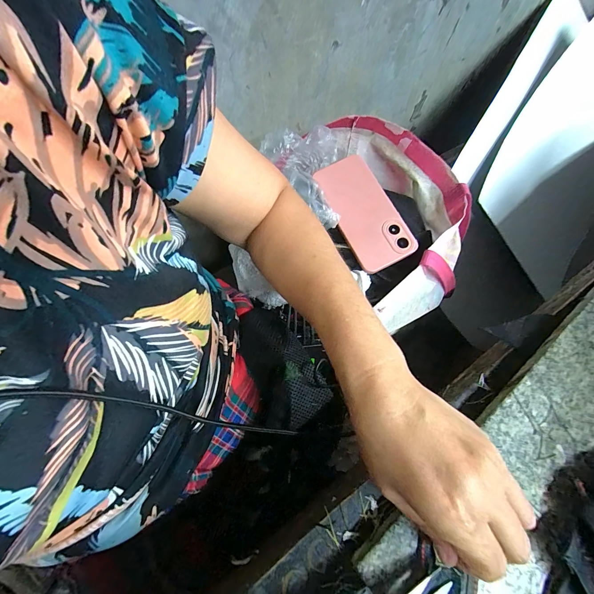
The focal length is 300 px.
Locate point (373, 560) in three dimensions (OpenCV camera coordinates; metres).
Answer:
(0.052, 0.178, 0.200)

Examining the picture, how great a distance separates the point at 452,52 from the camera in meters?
0.61

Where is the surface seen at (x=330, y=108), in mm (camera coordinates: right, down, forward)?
(61, -345, 541)

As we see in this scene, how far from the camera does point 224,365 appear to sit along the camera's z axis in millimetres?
329

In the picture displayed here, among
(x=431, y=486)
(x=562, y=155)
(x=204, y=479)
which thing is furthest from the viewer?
(x=562, y=155)

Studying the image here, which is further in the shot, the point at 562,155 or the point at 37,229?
the point at 562,155

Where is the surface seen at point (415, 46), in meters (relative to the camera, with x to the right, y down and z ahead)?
(0.224, -0.473, 0.559)

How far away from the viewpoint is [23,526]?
17.4 cm

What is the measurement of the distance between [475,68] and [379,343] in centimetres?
80.2

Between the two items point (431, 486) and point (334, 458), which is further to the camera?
point (334, 458)

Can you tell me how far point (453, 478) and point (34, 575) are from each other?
879 millimetres

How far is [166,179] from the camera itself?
18.7cm

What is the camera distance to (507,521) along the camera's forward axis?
0.531 ft

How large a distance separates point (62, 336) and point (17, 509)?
104 mm

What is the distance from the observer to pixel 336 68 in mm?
503

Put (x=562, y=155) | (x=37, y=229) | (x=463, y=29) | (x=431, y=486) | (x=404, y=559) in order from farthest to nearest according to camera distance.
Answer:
1. (x=562, y=155)
2. (x=463, y=29)
3. (x=404, y=559)
4. (x=431, y=486)
5. (x=37, y=229)

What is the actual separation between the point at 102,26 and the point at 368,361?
22.7 cm

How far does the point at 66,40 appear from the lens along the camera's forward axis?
0.12 metres

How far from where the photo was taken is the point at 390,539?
204 millimetres

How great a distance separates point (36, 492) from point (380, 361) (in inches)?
8.85

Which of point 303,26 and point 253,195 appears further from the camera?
point 303,26

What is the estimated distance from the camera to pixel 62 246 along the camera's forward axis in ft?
0.49

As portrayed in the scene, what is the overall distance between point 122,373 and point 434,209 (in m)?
0.43
